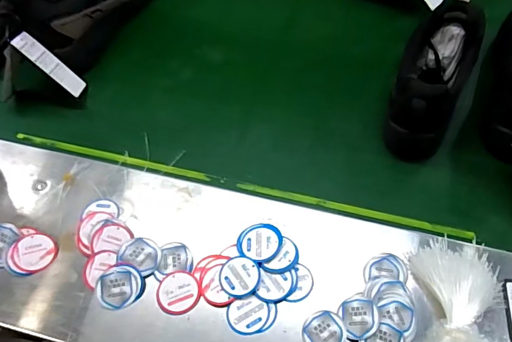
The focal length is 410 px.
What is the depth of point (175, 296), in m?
0.474
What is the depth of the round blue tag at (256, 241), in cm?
50.4
